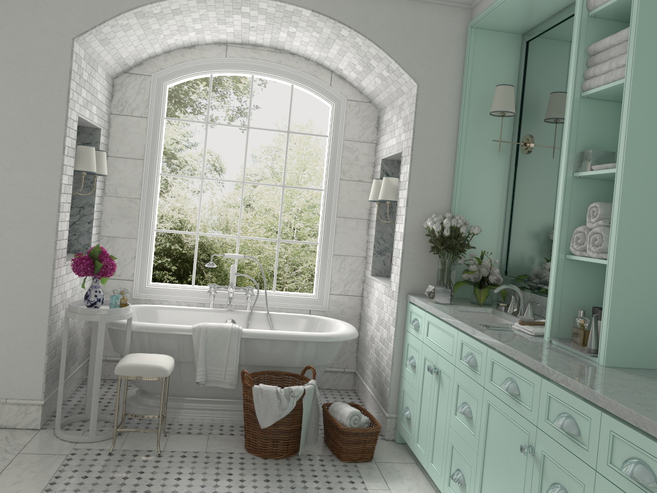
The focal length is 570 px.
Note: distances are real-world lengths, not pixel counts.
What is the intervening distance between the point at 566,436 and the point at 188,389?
3.03 m

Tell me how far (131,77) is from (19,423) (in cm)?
301

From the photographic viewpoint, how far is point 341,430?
153 inches

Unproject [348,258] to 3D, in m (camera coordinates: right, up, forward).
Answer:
(0.19, -0.35, 5.53)

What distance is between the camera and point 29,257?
13.0 ft

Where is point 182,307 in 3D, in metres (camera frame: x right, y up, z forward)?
(-1.29, -0.75, 5.03)

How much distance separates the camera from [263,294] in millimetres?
5409

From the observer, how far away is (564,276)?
289 centimetres

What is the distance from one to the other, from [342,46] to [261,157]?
591cm

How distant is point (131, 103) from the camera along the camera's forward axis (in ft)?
17.0

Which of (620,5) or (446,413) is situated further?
(446,413)

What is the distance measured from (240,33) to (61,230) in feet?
7.43

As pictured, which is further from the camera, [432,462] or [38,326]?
[38,326]

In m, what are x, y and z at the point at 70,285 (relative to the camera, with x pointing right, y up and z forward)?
(-1.99, -0.48, 4.39)

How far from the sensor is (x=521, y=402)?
2550 millimetres

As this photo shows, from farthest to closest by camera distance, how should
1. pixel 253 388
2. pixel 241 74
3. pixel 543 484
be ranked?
pixel 241 74 → pixel 253 388 → pixel 543 484

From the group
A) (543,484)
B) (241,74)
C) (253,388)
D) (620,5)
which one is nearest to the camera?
(543,484)

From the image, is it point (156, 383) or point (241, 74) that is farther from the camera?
point (241, 74)

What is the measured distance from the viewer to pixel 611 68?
266cm

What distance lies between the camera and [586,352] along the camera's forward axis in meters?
2.62

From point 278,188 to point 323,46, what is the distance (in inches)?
225

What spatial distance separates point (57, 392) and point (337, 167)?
3.05 meters

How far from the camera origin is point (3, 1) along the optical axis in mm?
3894
